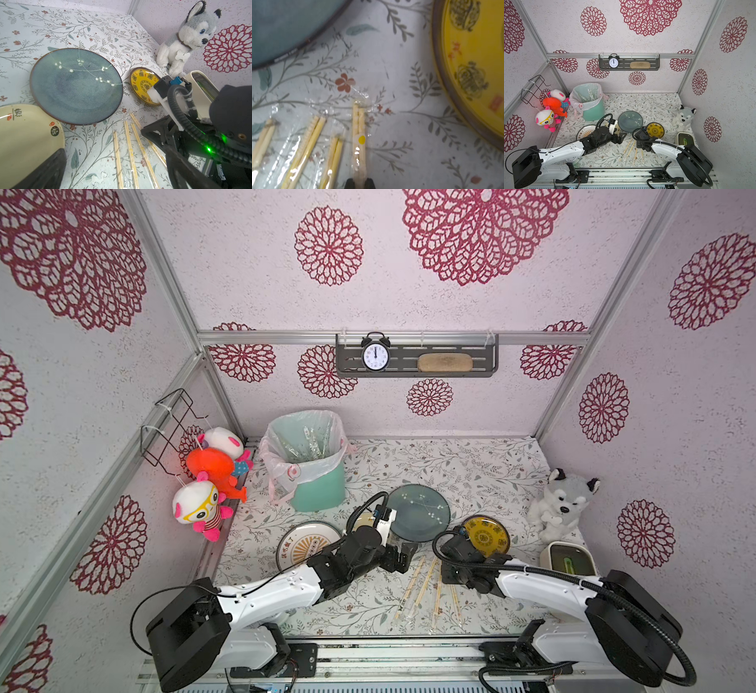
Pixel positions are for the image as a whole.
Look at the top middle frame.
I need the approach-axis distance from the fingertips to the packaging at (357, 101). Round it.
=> 3 cm
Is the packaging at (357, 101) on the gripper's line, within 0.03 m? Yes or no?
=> no
